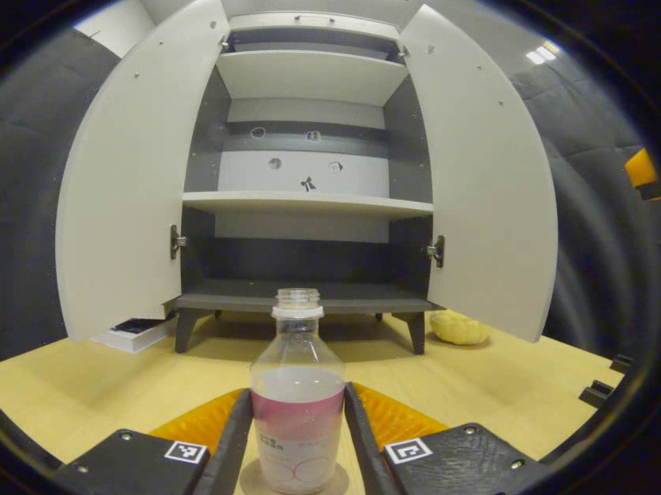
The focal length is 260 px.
the point at (162,130) distance from viewpoint (cm)	28.9
foreground pick, the point at (348,245) vs the point at (216,439)	point at (216,439)
the point at (216,418) distance from lens (cm)	9.1
shallower of the point at (164,110) and the point at (294,451)	point at (294,451)
depth to the point at (302,136) (cm)	72.7
point-to-point distance the point at (164,110)–the point at (302,136) (cm)	50.4
